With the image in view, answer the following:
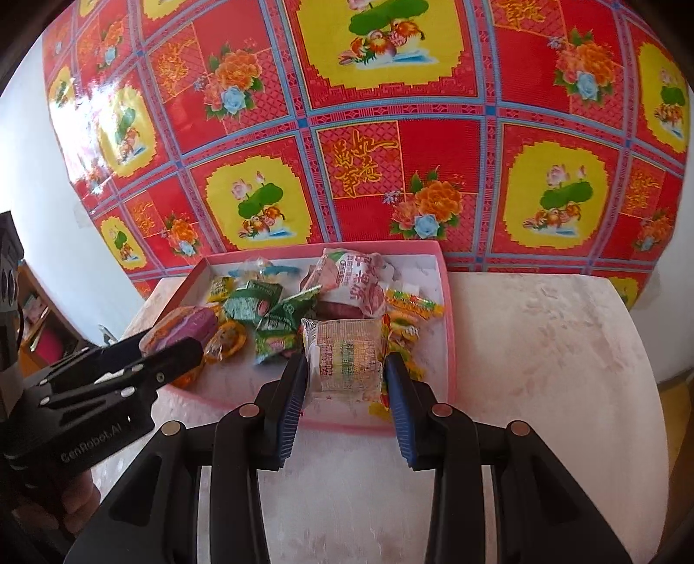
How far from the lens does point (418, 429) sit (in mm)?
70

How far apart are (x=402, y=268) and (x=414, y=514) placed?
0.216 metres

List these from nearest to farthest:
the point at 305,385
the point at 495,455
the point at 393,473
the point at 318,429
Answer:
the point at 495,455 → the point at 305,385 → the point at 393,473 → the point at 318,429

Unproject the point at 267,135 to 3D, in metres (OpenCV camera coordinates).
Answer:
(-0.070, -0.134, 0.194)

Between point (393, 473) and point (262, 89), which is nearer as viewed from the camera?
point (393, 473)

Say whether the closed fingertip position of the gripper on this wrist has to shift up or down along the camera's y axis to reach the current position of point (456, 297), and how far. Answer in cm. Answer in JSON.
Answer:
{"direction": "up", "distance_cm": 3.1}

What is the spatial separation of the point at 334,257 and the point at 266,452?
19.8 cm

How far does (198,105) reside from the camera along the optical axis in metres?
0.173

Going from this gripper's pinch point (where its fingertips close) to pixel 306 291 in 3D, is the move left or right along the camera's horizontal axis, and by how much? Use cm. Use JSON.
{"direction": "left", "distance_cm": 3.4}

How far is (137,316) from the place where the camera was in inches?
11.66

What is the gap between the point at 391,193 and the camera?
8.58 inches

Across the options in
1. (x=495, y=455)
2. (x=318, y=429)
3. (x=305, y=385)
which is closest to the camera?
(x=495, y=455)

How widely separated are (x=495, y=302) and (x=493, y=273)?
4.2 cm

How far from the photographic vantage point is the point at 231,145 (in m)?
0.203

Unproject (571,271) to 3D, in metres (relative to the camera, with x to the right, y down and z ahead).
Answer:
(0.253, -0.022, 0.223)

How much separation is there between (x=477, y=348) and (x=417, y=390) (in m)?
0.125

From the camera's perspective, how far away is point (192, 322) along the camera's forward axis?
0.508 feet

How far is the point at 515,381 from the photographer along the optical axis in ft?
0.520

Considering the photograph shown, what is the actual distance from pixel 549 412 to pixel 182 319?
0.263m

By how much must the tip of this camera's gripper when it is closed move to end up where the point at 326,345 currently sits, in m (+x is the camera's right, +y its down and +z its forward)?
(-0.011, -0.011, -0.006)

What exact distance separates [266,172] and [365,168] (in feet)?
0.301

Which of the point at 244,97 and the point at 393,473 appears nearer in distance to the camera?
the point at 393,473

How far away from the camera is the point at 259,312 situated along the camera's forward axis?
221mm

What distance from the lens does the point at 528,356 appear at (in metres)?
0.168

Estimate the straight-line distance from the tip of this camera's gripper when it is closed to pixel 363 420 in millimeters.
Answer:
62

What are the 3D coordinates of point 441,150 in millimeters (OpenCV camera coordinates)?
(74, -111, 180)
